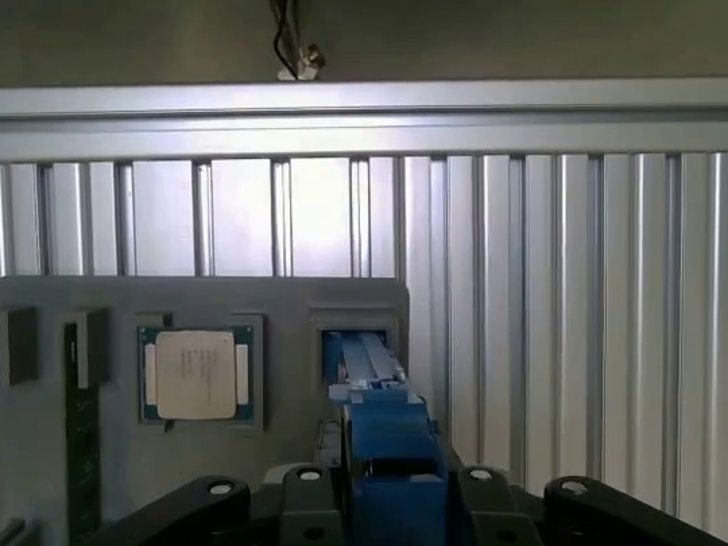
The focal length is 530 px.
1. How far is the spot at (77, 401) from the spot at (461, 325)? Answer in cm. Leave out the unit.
18.9
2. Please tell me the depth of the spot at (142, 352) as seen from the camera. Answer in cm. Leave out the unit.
24.5
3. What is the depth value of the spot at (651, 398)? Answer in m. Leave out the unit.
0.279
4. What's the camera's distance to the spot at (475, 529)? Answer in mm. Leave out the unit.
86
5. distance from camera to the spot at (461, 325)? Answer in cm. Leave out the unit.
27.2
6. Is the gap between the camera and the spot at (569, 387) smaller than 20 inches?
Yep.
